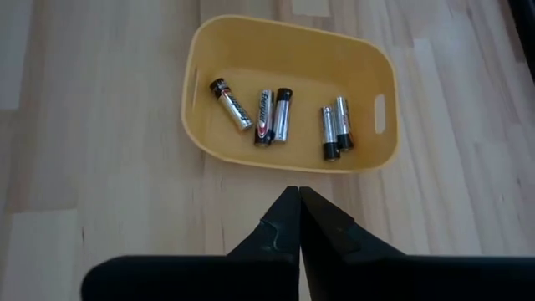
> Edge to edge, how wide is the yellow tray at (x=213, y=142)?
1) 13.6 inches 2) 6.3 inches 3) 29.5 inches
2
> Say the depth of the yellow tray at (x=213, y=142).
1) 2.7 inches 2) 16.4 inches 3) 9.0 inches 4) 5.0 inches
3
